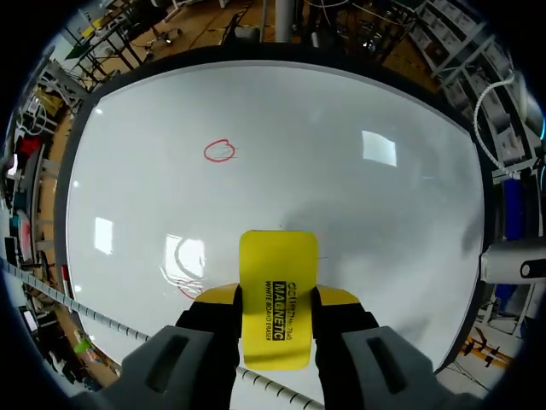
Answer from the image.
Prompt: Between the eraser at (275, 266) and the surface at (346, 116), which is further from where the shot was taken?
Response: the surface at (346, 116)

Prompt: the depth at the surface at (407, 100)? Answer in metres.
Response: 0.194m

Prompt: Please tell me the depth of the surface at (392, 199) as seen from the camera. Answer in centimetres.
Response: 18.2cm

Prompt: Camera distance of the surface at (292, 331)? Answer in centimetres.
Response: 9.1cm

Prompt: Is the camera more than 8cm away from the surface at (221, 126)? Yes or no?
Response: yes

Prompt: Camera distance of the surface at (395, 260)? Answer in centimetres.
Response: 17.7cm

